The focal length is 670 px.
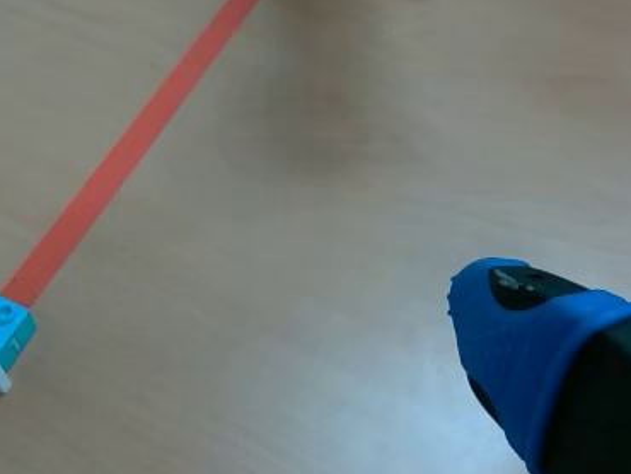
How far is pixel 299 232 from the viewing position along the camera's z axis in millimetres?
386

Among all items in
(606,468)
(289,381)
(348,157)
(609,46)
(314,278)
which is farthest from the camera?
(609,46)

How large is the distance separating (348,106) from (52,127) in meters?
0.19

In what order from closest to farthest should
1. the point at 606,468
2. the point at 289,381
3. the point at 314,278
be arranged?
the point at 606,468
the point at 289,381
the point at 314,278

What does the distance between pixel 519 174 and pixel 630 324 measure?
1.165 ft

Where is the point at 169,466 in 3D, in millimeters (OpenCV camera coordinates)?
(-69, 109, 306)

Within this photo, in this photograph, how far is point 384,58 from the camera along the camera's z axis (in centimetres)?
47.2

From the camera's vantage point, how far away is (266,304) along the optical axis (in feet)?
1.18

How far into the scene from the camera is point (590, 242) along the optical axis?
0.41 metres

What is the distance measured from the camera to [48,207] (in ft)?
1.24

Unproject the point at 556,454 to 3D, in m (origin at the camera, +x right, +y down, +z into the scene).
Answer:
(0.033, 0.030, 0.094)

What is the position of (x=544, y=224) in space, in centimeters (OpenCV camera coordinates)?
(13.4, -0.7, 40.9)

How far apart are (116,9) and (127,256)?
21.0 cm

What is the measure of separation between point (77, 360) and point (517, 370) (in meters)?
0.28

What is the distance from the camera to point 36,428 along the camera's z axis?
307mm

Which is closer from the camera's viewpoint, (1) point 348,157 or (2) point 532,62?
(1) point 348,157

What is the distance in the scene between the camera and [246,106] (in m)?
0.43

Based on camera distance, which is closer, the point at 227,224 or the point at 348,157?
the point at 227,224

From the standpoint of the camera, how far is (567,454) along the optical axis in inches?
3.58

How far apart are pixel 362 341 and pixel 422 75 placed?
20.4cm

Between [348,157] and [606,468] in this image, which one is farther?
[348,157]

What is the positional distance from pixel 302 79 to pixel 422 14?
0.11 m

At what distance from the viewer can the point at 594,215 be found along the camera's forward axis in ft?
1.37
